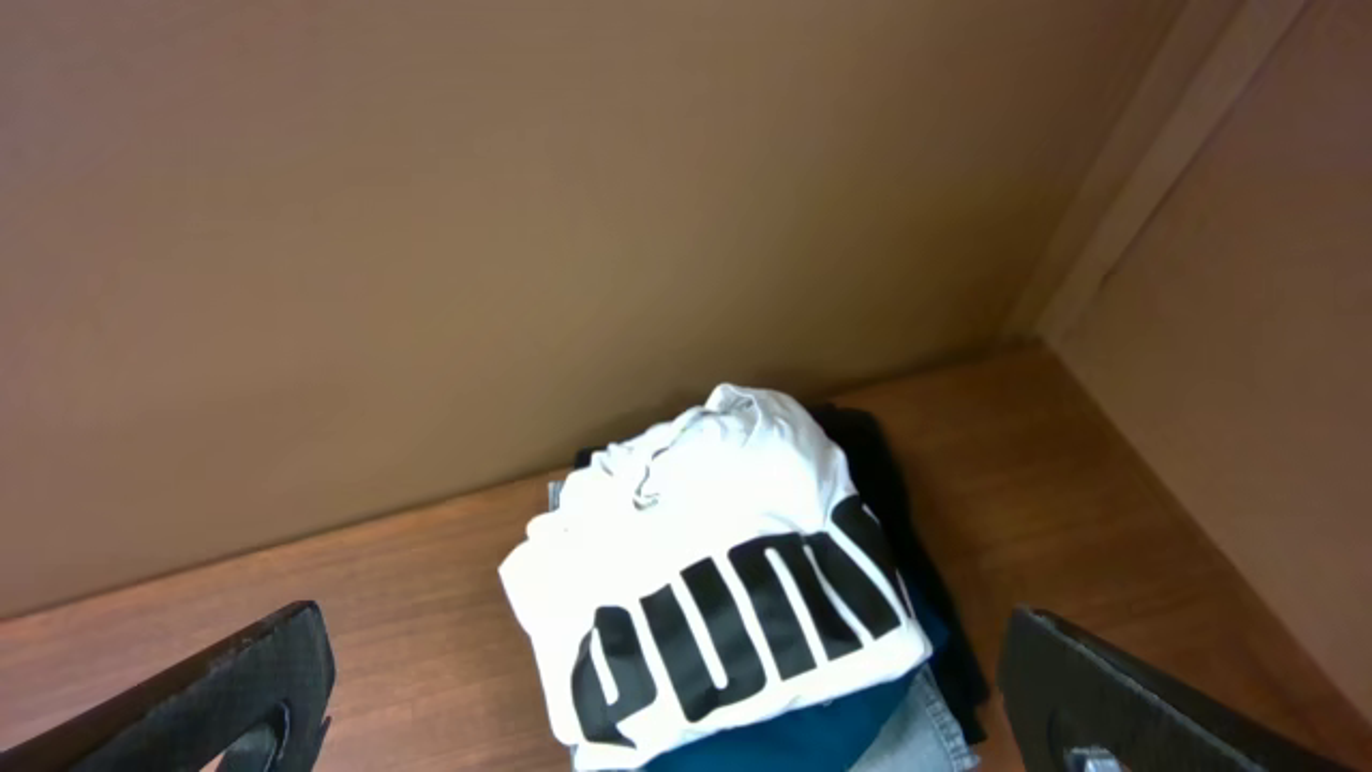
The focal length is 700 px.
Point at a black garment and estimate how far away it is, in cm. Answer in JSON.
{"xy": [849, 427], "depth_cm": 59.4}
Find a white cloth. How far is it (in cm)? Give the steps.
Position in the image: (725, 479)
Edges: (525, 629), (865, 511)
Apparent span = √((865 − 525)² + (629 − 511)²) = 360 px
True span ≈ 22.4 cm
Distance = focal length × true span ÷ apparent span = 700 × 22.4 ÷ 360 = 43.6 cm
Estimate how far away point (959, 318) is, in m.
0.62
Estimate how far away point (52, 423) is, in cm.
42.9
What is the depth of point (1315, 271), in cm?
41.0
